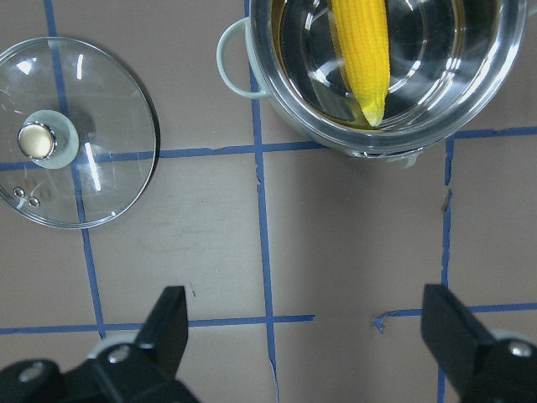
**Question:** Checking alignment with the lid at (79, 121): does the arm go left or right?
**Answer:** Left.

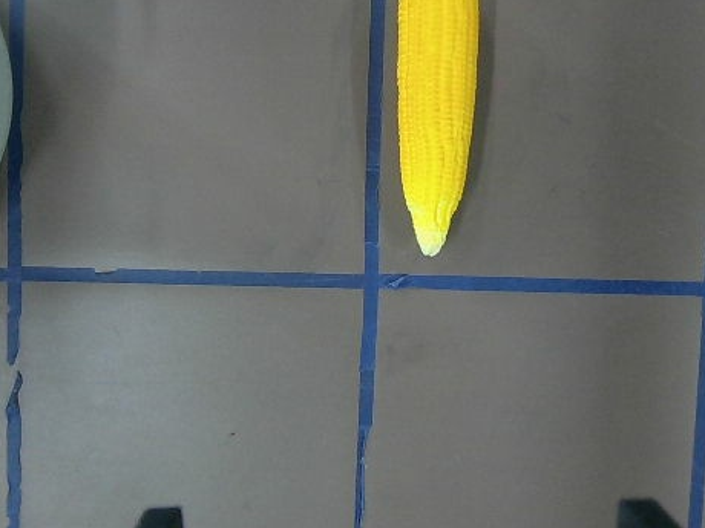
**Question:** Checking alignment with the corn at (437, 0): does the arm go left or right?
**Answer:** Right.

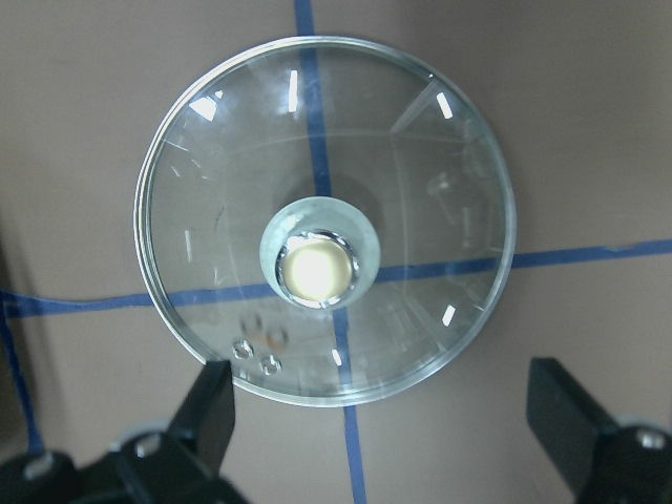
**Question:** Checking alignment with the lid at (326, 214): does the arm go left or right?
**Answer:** Left.

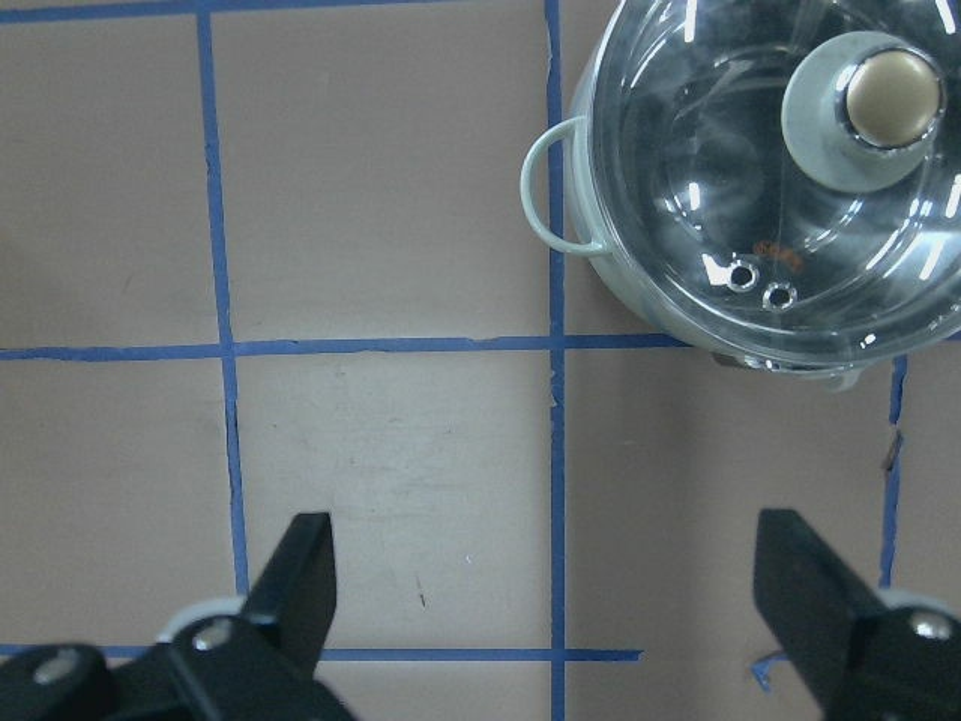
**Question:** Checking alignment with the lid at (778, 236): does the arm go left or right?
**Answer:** Right.

